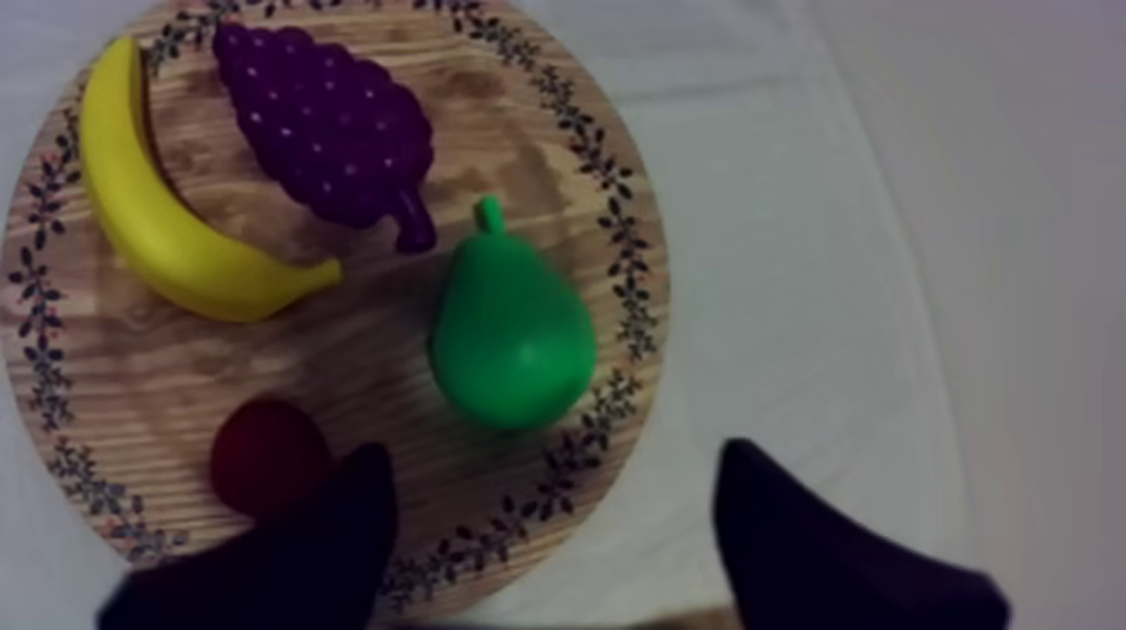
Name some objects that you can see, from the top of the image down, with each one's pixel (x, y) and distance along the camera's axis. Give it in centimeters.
- purple toy grapes: [349, 143]; 21.7 cm
- yellow toy banana: [206, 272]; 20.8 cm
- green toy pear: [513, 342]; 22.6 cm
- round wooden plate: [123, 392]; 21.0 cm
- red ball: [268, 454]; 20.0 cm

